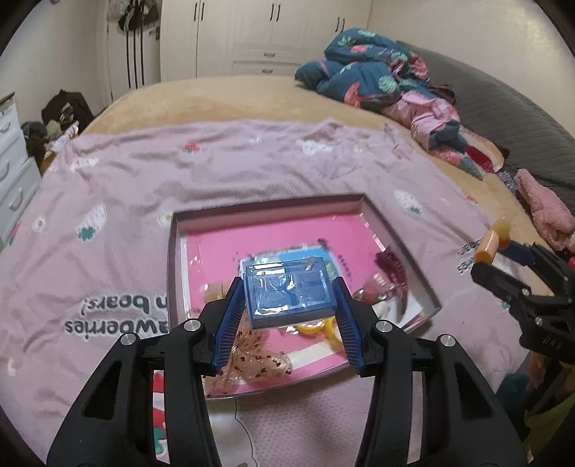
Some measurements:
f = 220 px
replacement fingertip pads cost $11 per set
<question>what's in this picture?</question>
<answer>Two black gripper fingers hold a blue and white item over a pink-bottomed tray of assorted things on a cloth-covered table.</answer>
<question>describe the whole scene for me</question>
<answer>A gripper is holding a blue and white item above a pink-lined tray with several objects in it, on a table covered by a pale floral cloth. Bundled patterned fabric in teal and pink lies at the far right of the table, with white cabinets behind. At the right edge, another black gripper holds a small tan item.</answer>
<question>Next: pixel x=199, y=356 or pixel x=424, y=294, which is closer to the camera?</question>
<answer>pixel x=199, y=356</answer>
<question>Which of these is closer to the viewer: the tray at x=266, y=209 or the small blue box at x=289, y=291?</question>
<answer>small blue box</answer>
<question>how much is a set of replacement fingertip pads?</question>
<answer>A set costs $11.</answer>
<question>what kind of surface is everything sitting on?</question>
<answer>A table with a pale floral cloth</answer>
